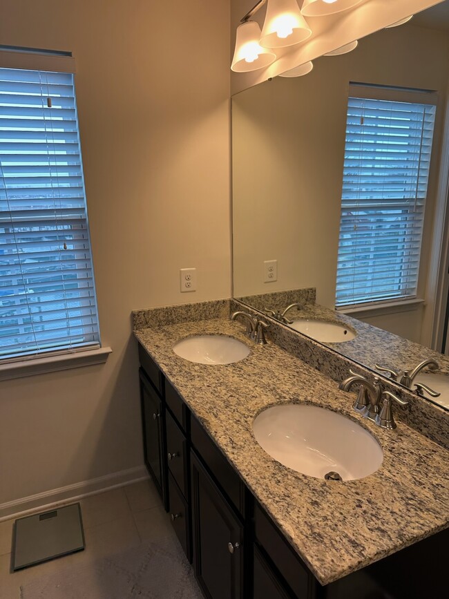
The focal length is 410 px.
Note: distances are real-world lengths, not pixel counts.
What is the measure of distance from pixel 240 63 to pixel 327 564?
1.75 meters

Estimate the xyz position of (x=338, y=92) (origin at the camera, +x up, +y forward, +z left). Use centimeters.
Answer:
(73, 145, -40)

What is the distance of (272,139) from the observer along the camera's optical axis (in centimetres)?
194

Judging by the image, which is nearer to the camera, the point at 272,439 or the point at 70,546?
the point at 272,439

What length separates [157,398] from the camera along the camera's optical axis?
1858mm

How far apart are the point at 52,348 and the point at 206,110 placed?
139 centimetres

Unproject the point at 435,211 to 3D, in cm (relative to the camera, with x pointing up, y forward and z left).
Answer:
(26, 118, -61)

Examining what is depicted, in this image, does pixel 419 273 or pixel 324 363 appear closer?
pixel 419 273

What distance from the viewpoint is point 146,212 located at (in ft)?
6.57

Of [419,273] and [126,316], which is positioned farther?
[126,316]

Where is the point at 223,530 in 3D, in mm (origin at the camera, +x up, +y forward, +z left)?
(-714, 1267, 3)

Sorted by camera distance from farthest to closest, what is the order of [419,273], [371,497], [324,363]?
[324,363], [419,273], [371,497]

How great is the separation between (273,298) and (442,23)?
1243 millimetres

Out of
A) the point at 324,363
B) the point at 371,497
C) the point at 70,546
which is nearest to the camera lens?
the point at 371,497

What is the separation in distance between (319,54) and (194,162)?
2.55ft

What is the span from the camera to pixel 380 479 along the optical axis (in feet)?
3.30

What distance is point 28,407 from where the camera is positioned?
2.00 meters

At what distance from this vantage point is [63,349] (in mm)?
2020

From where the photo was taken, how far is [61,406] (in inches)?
81.4

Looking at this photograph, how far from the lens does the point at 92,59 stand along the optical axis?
69.7 inches

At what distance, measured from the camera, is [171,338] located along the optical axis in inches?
78.4

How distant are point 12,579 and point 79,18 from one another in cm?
238

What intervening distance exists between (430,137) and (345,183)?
14.1 inches
